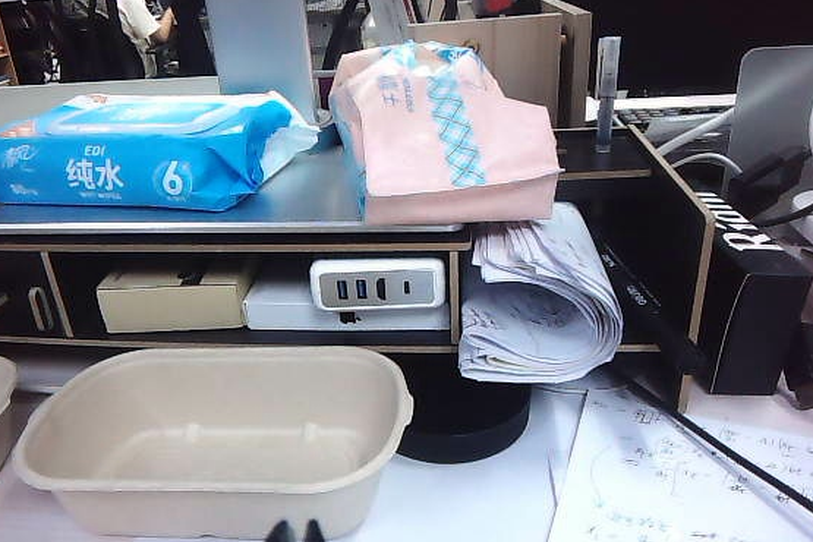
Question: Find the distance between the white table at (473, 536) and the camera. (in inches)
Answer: about 12.5 inches

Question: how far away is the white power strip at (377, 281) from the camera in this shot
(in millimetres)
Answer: about 380 millimetres

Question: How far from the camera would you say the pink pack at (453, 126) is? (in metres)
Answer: about 0.350 metres

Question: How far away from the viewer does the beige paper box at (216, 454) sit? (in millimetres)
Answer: about 376 millimetres

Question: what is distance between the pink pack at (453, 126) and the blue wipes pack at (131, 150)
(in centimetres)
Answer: about 18.9 centimetres

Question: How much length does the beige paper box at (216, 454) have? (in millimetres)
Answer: about 182 millimetres

